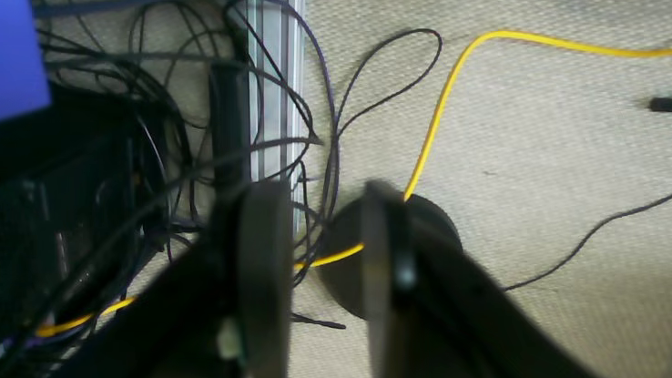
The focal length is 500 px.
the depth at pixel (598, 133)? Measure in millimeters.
683
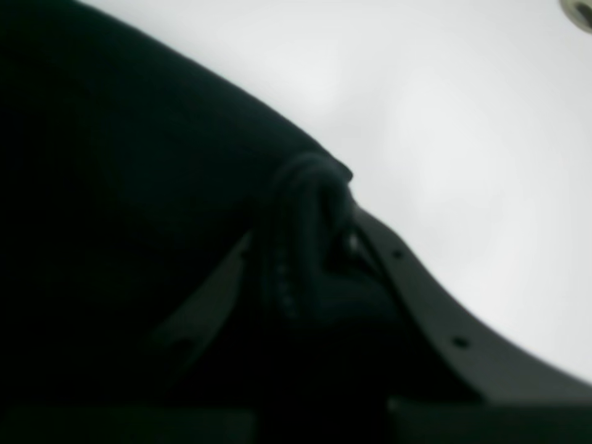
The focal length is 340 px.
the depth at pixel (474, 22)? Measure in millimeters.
324
